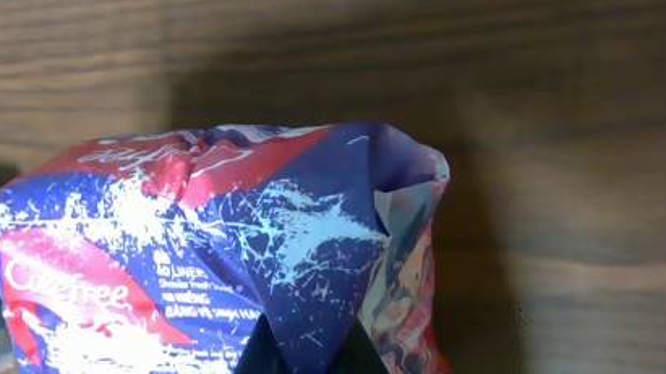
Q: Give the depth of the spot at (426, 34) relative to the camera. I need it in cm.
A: 16.3 cm
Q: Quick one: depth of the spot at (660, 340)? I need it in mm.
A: 154 mm
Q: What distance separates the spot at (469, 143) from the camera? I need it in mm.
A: 163 mm
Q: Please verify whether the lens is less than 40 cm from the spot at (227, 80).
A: yep
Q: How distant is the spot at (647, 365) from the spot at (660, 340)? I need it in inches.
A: 0.3 in
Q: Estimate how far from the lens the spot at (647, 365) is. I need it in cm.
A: 15.6 cm
